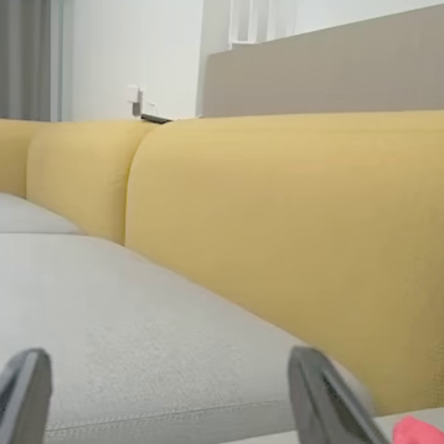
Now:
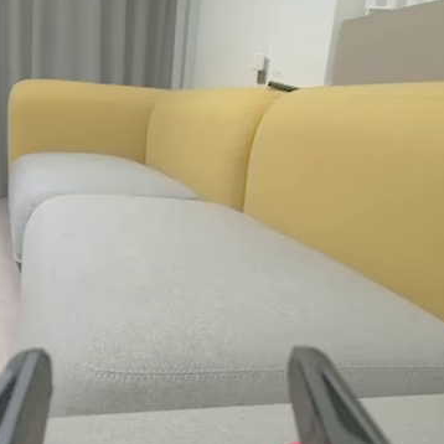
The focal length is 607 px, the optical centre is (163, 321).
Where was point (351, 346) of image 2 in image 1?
[231, 383]
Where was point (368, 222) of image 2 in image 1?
[241, 252]
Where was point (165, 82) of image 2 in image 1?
[44, 115]
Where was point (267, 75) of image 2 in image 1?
[141, 107]
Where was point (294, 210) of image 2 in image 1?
[172, 241]
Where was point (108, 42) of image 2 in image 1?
out of view
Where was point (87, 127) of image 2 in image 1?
out of view
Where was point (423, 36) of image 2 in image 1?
[282, 69]
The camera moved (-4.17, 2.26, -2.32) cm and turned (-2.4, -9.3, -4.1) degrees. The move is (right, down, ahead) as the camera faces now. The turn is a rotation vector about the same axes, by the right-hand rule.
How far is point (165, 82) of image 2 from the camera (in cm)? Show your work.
In image 1: (44, 115)
Lens distortion: small
With the camera's turn undone = (44, 115) rotated by (2.4, 9.3, 4.1) degrees = (159, 85)
Parallax in x = 159 - 165 = -6 px, too small to triangulate
Depth ≈ 358.7 cm
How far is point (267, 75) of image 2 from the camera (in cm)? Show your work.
In image 1: (141, 107)
Lens distortion: small
With the camera's turn undone = (141, 107) rotated by (2.4, 9.3, 4.1) degrees = (257, 78)
Parallax in x = 257 - 267 = -10 px
Pixels from centre = 257 - 163 = 94 px
Depth = (focal length * move right - pixels from centre * move ahead) / parallax = (607 * (-4.17) - 94 * (-2.32)) / (-10) = (-2531.19 - (-218.08)) / (-10) = -2313.11 / (-10) = 231.3 cm
